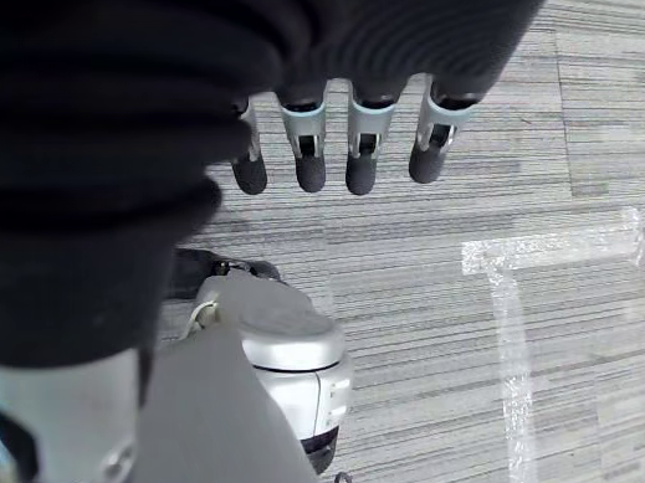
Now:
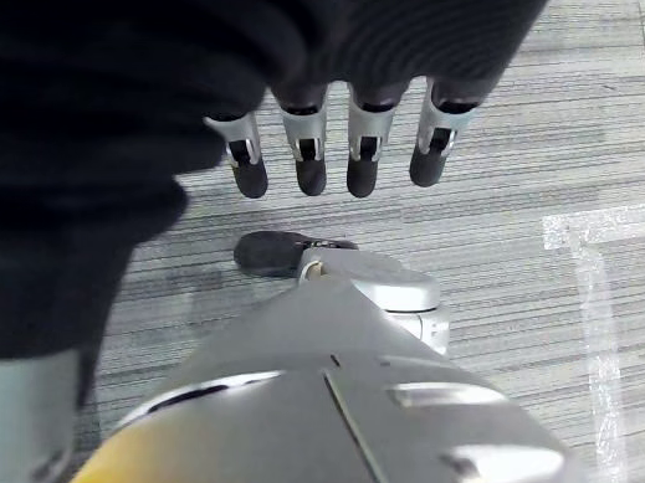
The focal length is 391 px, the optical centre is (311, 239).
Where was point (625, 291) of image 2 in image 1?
[537, 316]
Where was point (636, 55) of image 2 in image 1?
[552, 91]
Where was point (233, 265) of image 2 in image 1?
hidden
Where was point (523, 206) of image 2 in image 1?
[444, 231]
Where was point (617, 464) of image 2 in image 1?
out of view
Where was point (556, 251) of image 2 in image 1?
[473, 276]
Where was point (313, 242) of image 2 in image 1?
[224, 263]
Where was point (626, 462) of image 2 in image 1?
out of view
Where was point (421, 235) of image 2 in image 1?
[344, 257]
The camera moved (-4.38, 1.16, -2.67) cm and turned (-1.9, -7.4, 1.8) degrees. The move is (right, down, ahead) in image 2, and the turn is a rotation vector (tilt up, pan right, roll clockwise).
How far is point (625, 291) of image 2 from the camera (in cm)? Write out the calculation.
Match in image 1: (537, 316)
Lens distortion: small
With the camera's turn undone = (537, 316) rotated by (1.9, 7.4, -1.8) degrees = (611, 300)
Disparity in x = 611 - 625 = -14 px
Pixels from centre = 611 - 311 = 300 px
Depth = (focal length * move right - pixels from centre * move ahead) / disparity = (391 * (-4.38) - 300 * (-2.67)) / (-14) = (-1712.58 - (-801)) / (-14) = -911.58 / (-14) = 65.1 cm
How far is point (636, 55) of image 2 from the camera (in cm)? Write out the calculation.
Match in image 1: (552, 91)
Lens distortion: small
With the camera's turn undone = (552, 91) rotated by (1.9, 7.4, -1.8) degrees = (627, 52)
Disparity in x = 627 - 636 = -9 px, too small to triangulate
Estimated depth: about 64.8 cm
